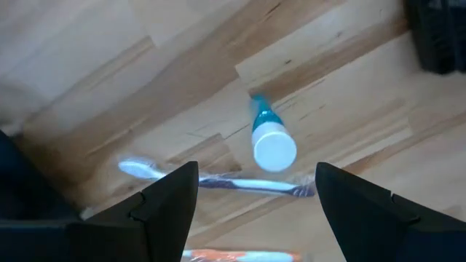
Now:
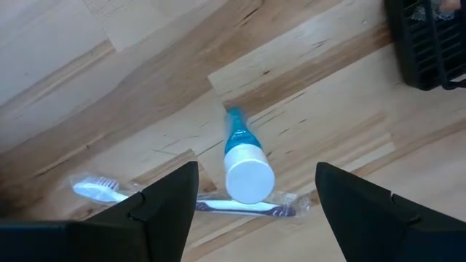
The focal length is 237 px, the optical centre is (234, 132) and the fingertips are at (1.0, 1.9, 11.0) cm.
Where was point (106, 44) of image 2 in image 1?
[147, 40]
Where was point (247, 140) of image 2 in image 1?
[272, 119]
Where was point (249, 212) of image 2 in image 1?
[272, 191]
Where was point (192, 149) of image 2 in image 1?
[220, 133]
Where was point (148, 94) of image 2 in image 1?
[181, 83]
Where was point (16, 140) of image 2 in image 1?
[71, 125]
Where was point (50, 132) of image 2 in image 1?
[99, 118]
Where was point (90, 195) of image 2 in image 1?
[132, 172]
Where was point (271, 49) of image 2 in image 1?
[292, 40]
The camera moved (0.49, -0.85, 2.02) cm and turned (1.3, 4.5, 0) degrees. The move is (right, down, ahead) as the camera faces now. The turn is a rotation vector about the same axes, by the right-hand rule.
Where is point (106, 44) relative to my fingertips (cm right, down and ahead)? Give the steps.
Same point in image 1: (147, 40)
Lens distortion: small
Corrected for the turn = (147, 40) rotated by (-1.3, -4.5, 0) degrees = (126, 43)
Shift in x = 126 - 106 = 20 px
Pixels from centre = 126 - 234 = -108 px
Depth = (focal length * move right - pixels from centre * move ahead) / shift = (237 * 0.49 - (-108) * 2.02) / 20 = (116.13 - (-218.16)) / 20 = 334.29 / 20 = 16.7 cm
Right of the camera = (x - centre x) * depth / focal length = (106 - 234) * 16.7 / 237 = -9.0 cm
Down from the camera = (y - centre y) * depth / focal length = (44 - 132) * 16.7 / 237 = -6.2 cm
Offset = (right, down, depth) - fingertips = (-9.0, -6.2, 16.7) - (1.0, 1.9, 11.0) = (-10.0, -8.1, 5.7) cm
Would closing now pinch that exact spot? no
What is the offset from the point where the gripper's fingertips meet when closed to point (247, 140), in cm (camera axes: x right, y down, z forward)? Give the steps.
Same point in image 1: (272, 119)
Lens distortion: small
Corrected for the turn = (272, 119) rotated by (-1.3, -4.5, 0) degrees = (253, 124)
Shift in y = 124 - 140 = -16 px
Pixels from centre = 124 - 132 = -8 px
Depth = (focal length * move down - pixels from centre * move ahead) / shift = (237 * (-0.85) - (-8) * 2.02) / (-16) = (-201.45 - (-16.16)) / (-16) = -185.29 / (-16) = 11.6 cm
Right of the camera = (x - centre x) * depth / focal length = (247 - 234) * 11.6 / 237 = 0.6 cm
Down from the camera = (y - centre y) * depth / focal length = (140 - 132) * 11.6 / 237 = 0.4 cm
Offset = (right, down, depth) - fingertips = (0.6, 0.4, 11.6) - (1.0, 1.9, 11.0) = (-0.4, -1.5, 0.6) cm
Would closing now pinch that exact spot? maybe
